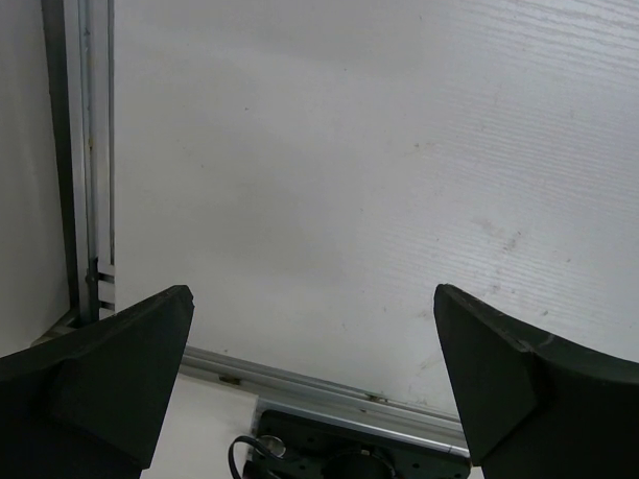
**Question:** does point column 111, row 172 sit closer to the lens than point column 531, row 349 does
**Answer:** no

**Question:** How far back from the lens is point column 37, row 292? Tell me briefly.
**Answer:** 14.2 inches from the camera.

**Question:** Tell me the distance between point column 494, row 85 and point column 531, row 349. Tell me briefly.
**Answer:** Looks like 7.9 inches.

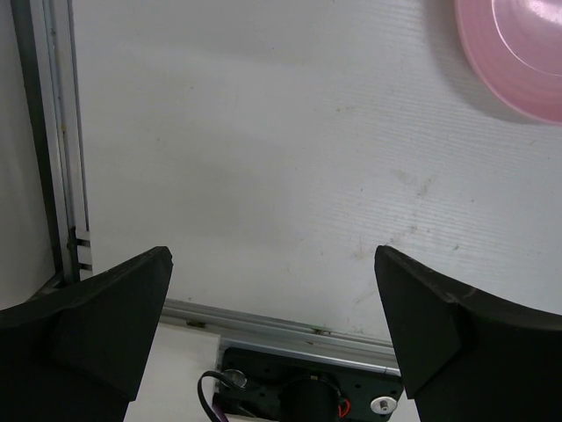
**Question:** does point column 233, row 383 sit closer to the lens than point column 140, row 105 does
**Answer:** no

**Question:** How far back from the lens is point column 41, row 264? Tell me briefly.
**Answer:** 14.7 inches from the camera.

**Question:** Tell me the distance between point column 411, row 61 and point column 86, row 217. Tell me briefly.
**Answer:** Looks like 12.2 inches.

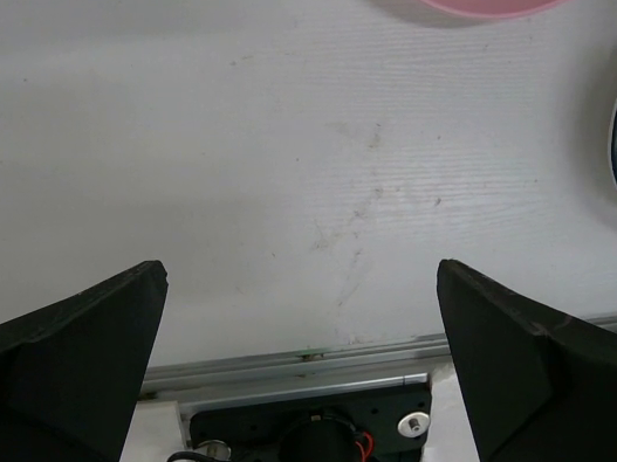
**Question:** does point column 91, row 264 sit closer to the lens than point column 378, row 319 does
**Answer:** yes

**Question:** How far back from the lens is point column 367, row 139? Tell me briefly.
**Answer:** 11.2 inches from the camera.

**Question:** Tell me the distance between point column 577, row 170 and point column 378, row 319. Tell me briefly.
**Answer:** Looks like 7.0 inches.

